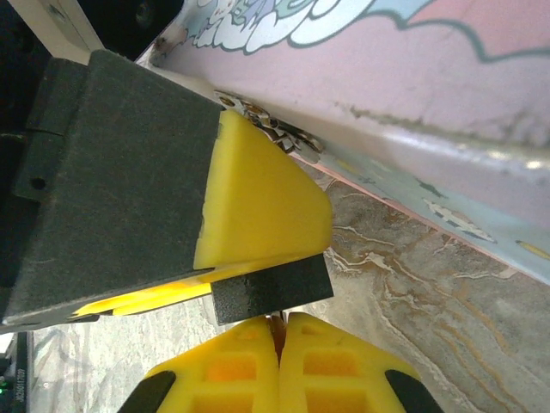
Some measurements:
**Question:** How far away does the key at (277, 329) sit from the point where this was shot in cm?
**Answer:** Approximately 8.2 centimeters.

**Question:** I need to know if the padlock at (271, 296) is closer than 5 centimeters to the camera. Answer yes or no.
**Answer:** no

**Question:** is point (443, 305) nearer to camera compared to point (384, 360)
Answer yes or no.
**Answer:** no

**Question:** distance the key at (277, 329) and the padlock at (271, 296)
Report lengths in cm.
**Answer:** Estimated: 0.8 centimeters.

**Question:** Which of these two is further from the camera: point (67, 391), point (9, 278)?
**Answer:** Point (67, 391).

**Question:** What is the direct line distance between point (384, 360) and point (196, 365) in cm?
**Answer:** My estimate is 3.7 centimeters.

